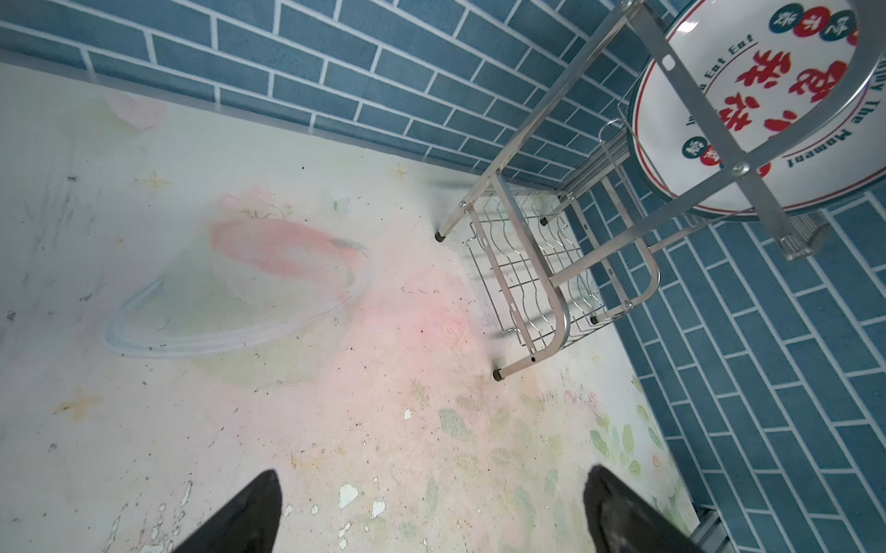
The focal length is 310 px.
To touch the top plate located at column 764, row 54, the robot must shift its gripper 0.288 m to the right, 0.142 m up and 0.268 m forward.
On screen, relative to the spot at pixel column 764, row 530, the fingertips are higher.
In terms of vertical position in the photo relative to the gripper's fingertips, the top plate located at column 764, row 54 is further up.
